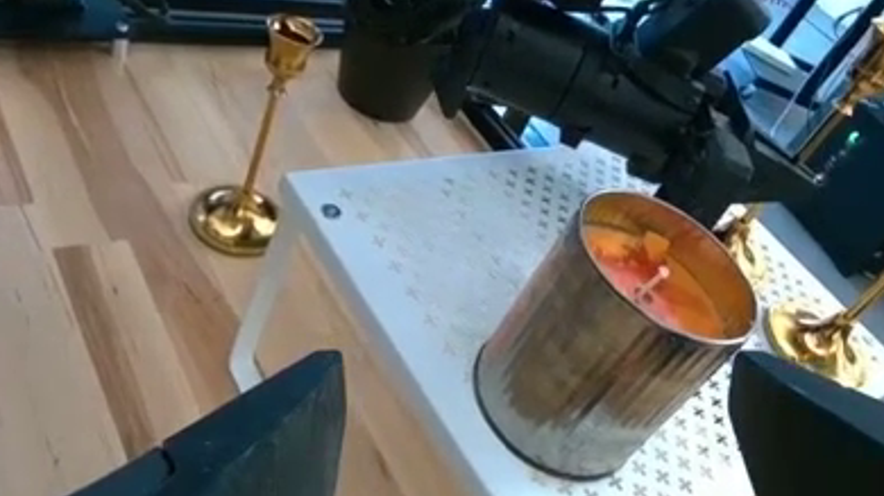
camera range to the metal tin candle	238 mm.
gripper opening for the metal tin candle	71 mm.
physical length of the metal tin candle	115 mm.
